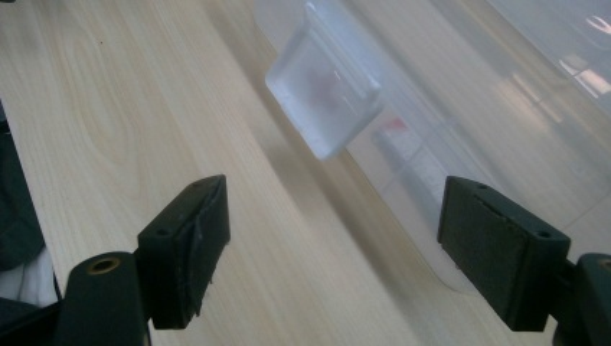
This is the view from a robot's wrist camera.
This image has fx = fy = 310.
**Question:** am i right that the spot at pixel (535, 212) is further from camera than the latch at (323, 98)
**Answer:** yes

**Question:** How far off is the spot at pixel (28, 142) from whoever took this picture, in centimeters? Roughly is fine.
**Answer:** It's 23 cm away.

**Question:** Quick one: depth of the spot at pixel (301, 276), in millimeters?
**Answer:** Its depth is about 206 mm.

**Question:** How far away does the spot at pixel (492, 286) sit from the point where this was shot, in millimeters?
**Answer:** 77 mm from the camera.

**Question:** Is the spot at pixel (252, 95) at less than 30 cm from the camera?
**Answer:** yes

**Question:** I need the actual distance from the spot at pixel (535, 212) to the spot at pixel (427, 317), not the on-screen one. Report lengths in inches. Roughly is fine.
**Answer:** Roughly 5 in in a straight line.

